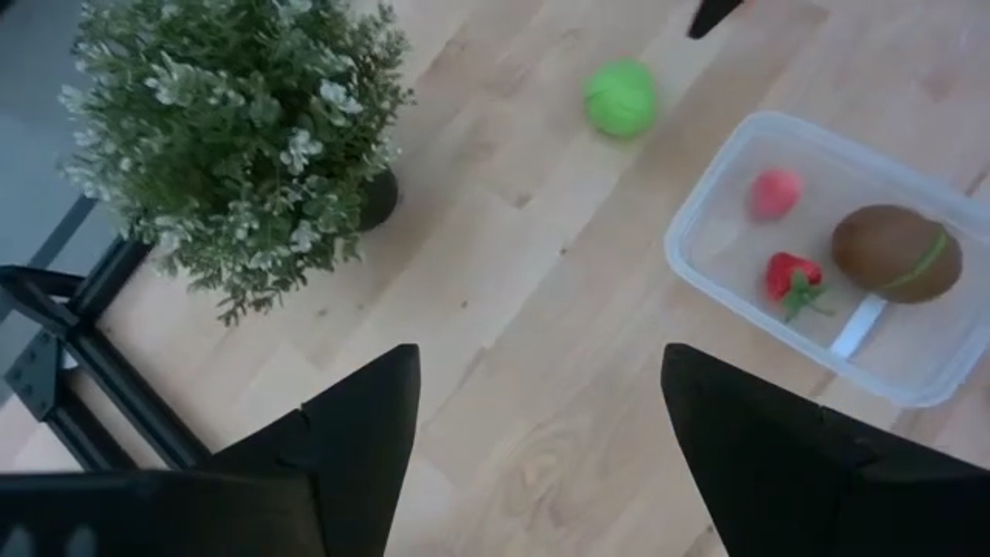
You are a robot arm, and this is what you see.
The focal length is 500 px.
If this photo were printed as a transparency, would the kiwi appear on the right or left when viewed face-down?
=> left
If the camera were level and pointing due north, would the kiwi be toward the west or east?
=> east
